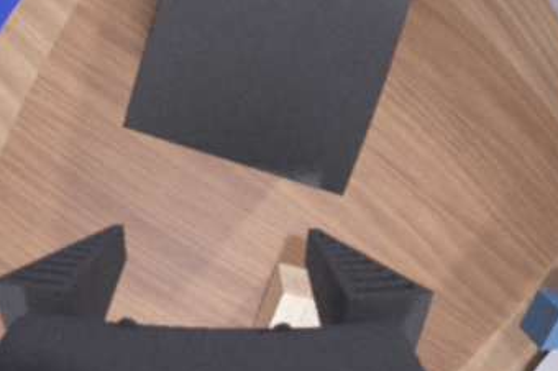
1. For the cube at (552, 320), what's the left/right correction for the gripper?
Right: 24.4 centimeters.
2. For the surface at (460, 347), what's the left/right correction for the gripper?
Right: 18.2 centimeters.
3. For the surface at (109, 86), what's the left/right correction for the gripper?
Left: 6.2 centimeters.
